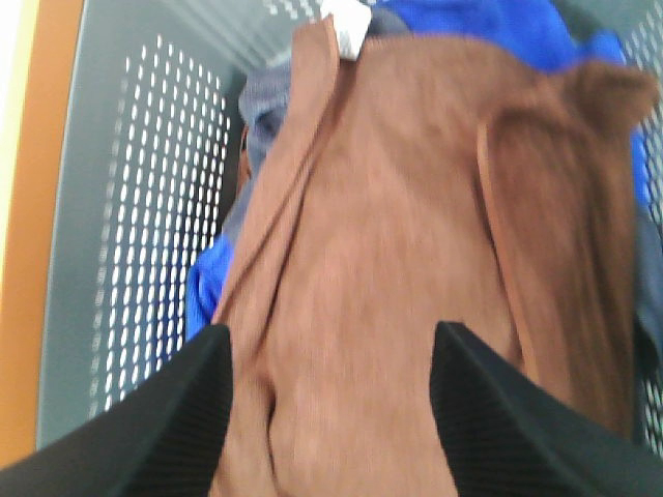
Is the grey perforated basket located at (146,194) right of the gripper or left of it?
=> Going by the photo, left.
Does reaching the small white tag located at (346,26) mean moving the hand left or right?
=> I'd say right.
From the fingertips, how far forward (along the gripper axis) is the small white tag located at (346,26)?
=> I'd say 0.203 m.
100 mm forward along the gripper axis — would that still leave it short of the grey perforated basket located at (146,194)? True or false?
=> true
